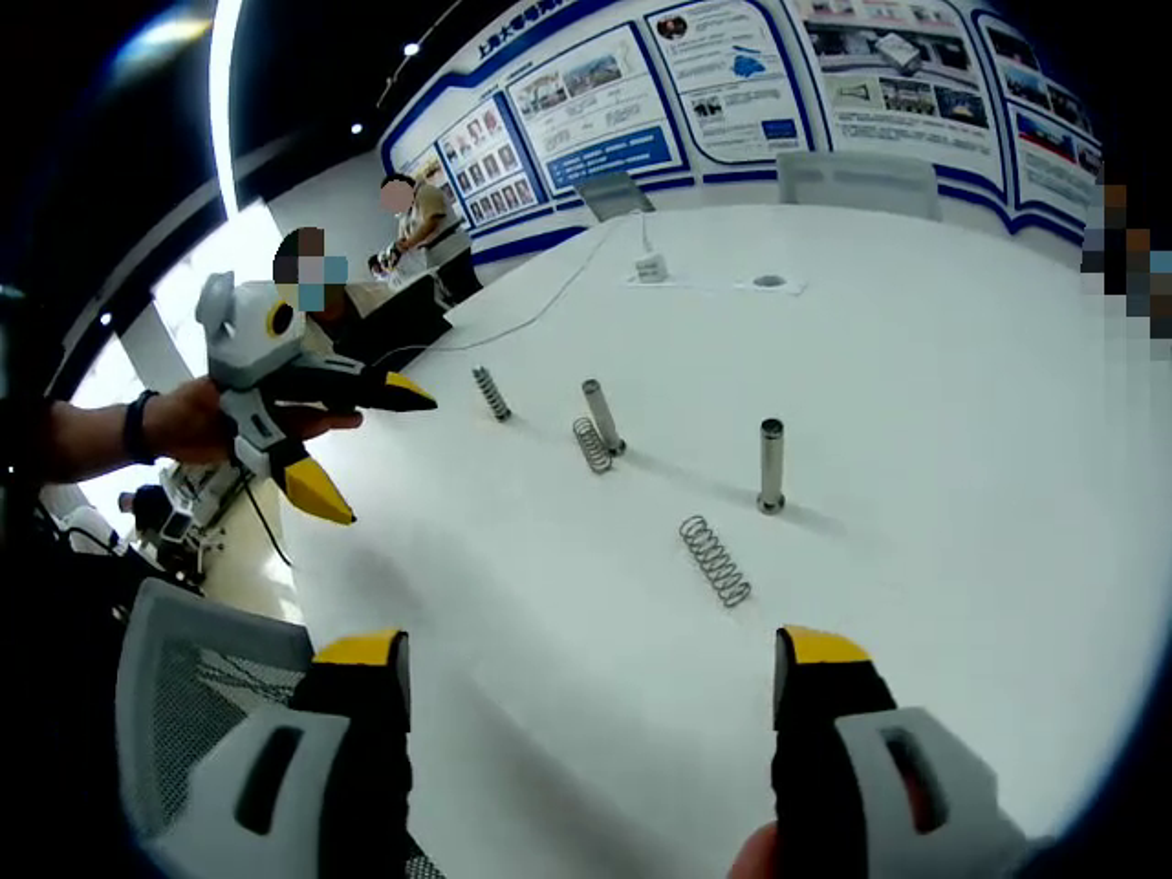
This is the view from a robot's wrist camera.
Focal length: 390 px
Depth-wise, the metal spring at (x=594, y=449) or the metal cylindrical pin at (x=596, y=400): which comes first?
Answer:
the metal cylindrical pin
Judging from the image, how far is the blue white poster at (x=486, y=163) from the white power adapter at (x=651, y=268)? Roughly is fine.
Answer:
315 cm
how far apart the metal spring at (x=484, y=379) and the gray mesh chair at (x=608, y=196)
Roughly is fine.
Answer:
191 cm
